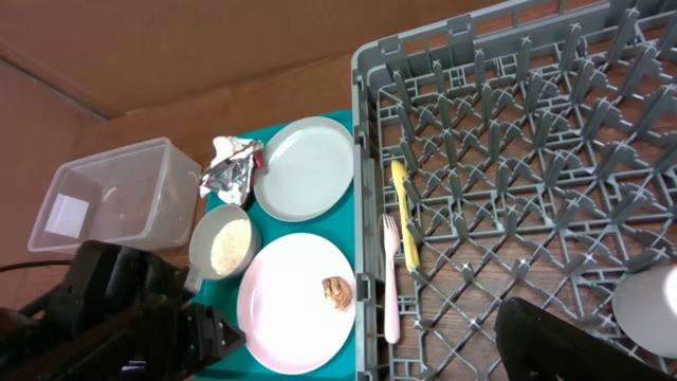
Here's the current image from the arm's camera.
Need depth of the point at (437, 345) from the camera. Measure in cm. 39.5 cm from the camera.
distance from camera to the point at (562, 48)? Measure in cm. The camera is 46.7 cm from the point at (562, 48).
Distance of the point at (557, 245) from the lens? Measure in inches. It's about 15.2 in away.
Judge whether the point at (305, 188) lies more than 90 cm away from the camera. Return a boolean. false
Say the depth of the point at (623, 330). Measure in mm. It's roughly 315 mm from the lens.
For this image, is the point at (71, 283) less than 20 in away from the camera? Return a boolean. true
